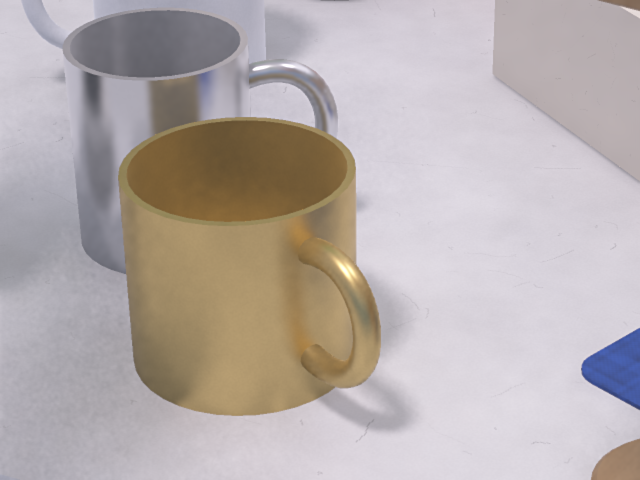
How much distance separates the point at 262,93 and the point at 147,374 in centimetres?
26.3

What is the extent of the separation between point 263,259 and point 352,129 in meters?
0.246

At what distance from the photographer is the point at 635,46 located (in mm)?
748

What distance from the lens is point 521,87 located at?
2.786 feet

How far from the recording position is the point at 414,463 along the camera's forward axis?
594 mm

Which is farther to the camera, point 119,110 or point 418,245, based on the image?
point 418,245

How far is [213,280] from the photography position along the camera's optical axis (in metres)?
0.592

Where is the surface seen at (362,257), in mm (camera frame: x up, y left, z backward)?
(-7, -18, -718)

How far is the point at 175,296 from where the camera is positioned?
602 mm

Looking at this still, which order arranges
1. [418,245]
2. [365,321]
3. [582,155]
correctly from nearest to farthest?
[365,321] → [418,245] → [582,155]

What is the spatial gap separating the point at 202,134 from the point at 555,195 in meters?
0.187

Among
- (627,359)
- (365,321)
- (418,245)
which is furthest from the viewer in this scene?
(418,245)

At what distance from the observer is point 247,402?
24.30 inches

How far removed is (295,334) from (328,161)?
7.2 cm

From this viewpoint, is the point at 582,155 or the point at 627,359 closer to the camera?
the point at 627,359

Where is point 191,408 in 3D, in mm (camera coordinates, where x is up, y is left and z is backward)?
(-61, 47, -623)

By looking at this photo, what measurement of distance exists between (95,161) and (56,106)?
0.172 m

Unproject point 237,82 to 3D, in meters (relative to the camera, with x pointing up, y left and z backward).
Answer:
(0.063, 0.033, -0.685)

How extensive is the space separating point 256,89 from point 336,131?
156 mm

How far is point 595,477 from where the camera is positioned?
0.573 m

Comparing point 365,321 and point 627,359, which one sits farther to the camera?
point 627,359

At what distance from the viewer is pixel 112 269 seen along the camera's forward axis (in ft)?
2.335

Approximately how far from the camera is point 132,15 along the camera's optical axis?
0.723 m
